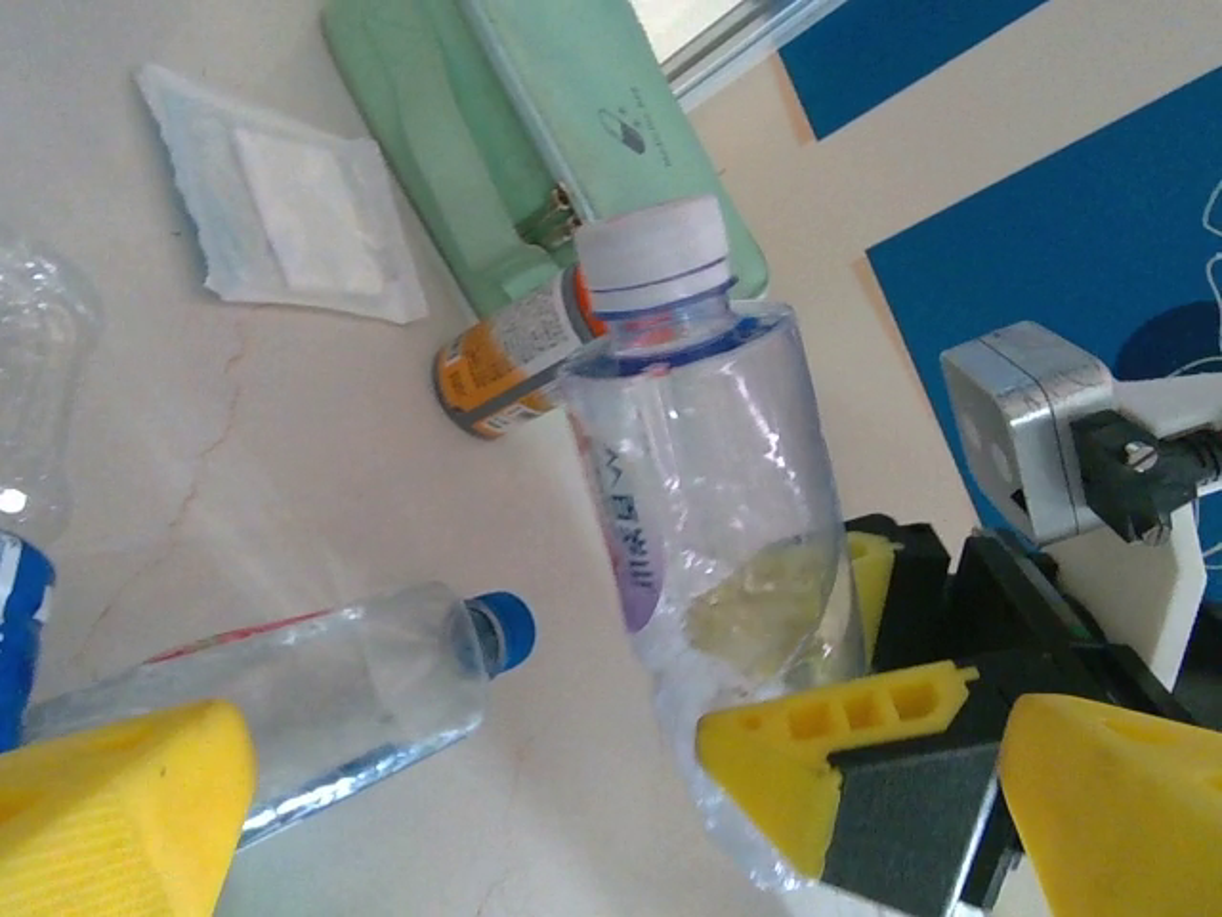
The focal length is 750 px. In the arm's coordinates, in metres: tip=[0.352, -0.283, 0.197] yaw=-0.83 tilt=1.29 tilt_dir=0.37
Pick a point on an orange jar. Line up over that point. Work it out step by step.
Orange jar: pixel (501, 365)
Spot straight below the gripper: (54, 884)
Offset right in the image: about 0.077 m
Offset up in the image: about 0.206 m
Image right, in the arm's axes = (cos(yaw), sin(yaw)) = (cos(-0.83), sin(-0.83)) = (0.675, -0.738)
Image up, in the arm's axes = (-sin(yaw), cos(yaw)) = (0.738, 0.675)
Move = offset right * image right + offset up * image up = 0.077 * (0.675, -0.738) + 0.206 * (0.738, 0.675) = (0.204, 0.082) m
Goal = tip + move = (0.352, -0.283) + (0.204, 0.082) = (0.556, -0.201) m
Length of the move = sqrt(0.204^2 + 0.082^2) = 0.220 m
Lined up to begin with (within 0.02 m)? 0.220 >= 0.02, so no
